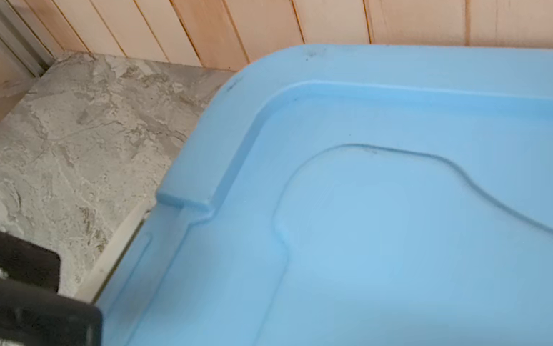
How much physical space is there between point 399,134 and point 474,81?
26mm

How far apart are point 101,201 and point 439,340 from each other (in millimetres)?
398

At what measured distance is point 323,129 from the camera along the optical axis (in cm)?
15.5

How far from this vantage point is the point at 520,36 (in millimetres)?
311

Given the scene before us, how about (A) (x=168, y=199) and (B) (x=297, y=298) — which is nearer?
(B) (x=297, y=298)

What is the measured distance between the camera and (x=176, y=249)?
148mm

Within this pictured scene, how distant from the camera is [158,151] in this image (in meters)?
0.46

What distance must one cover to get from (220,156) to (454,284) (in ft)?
0.27

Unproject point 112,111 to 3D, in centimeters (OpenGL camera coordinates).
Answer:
(-17.1, 6.0, -53.3)

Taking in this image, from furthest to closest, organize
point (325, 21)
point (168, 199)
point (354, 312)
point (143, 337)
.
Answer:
1. point (325, 21)
2. point (168, 199)
3. point (143, 337)
4. point (354, 312)

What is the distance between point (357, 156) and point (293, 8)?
283 mm

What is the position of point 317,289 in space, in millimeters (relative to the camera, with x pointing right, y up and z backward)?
(11, -29, -123)

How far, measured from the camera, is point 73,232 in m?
0.44

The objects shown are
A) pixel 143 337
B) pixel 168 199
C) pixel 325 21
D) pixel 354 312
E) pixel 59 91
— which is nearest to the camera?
pixel 354 312

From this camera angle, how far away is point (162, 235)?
15.3cm

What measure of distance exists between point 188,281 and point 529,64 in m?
0.12

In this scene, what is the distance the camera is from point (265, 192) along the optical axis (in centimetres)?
14.8

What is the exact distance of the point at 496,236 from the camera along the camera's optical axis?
0.373ft

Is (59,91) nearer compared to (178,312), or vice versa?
(178,312)

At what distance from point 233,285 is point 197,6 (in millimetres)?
371

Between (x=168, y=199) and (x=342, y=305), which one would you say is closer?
(x=342, y=305)

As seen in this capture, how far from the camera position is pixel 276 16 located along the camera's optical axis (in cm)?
41.7

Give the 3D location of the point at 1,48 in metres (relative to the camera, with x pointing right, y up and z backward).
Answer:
(-0.346, 0.146, -0.658)
